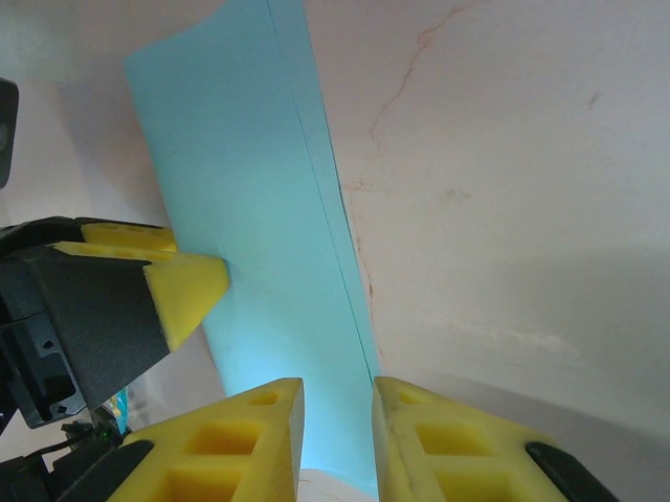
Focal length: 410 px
<question>what depth is point x=474, y=151 at</question>
<answer>It's 3.9 inches away.</answer>
<question>what depth is point x=644, y=300 at</question>
<answer>It's 3.3 inches away.</answer>
<question>what depth is point x=516, y=394 at</question>
<answer>It's 4.4 inches away.</answer>
<question>what depth is point x=97, y=317 at</question>
<answer>It's 5.6 inches away.</answer>
<question>what depth is point x=406, y=324 at</question>
<answer>It's 5.2 inches away.</answer>
